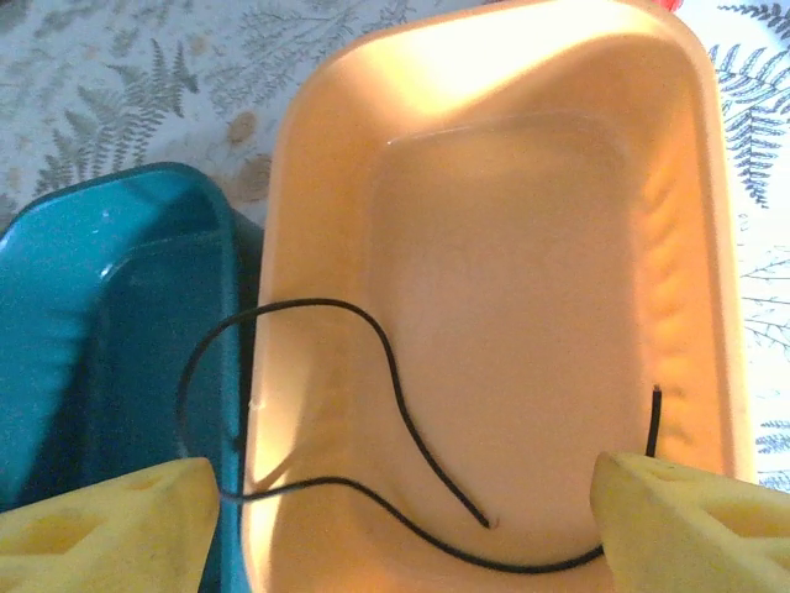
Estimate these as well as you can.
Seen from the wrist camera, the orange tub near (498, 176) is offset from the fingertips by 0.05 m to the right.
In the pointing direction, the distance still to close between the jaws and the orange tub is 0.17 m.
